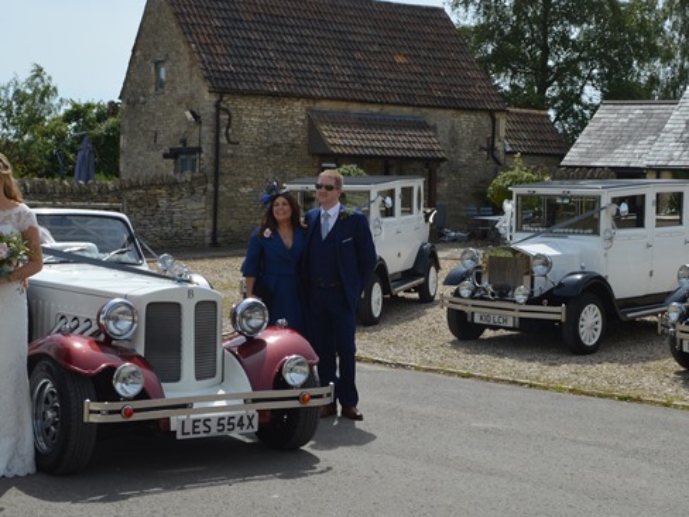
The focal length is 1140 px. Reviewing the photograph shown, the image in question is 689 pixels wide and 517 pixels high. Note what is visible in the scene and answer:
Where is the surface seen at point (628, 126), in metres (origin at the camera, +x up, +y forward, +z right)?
(3.97, 34.40, 8.55)

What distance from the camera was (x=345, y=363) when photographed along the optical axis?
8.98 meters

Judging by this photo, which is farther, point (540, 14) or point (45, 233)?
point (540, 14)

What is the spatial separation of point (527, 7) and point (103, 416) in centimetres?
4703

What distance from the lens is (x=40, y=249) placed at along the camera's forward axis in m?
7.08

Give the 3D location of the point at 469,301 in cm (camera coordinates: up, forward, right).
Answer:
(-51, 1378, 150)

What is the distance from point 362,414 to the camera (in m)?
9.25

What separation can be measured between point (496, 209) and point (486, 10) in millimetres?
22388

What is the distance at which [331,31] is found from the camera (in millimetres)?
32073

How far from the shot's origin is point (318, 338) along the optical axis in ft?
29.3

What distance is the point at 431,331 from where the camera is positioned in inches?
591

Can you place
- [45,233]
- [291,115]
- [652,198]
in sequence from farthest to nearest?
[291,115] > [652,198] > [45,233]

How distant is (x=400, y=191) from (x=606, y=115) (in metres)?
20.1

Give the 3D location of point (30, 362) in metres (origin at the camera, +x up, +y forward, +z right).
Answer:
(-0.66, 7.31, -2.00)

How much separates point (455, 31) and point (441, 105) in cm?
413

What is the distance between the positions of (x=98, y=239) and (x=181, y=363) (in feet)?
7.30

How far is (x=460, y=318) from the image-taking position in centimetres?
1400

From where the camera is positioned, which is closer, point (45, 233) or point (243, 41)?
point (45, 233)

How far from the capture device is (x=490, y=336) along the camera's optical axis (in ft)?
48.0

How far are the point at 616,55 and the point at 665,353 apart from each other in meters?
40.7

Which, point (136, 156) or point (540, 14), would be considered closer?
point (136, 156)

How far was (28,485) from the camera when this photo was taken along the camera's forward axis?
676 cm

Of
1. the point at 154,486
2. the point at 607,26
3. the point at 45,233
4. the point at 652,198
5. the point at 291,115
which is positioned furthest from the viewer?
the point at 607,26
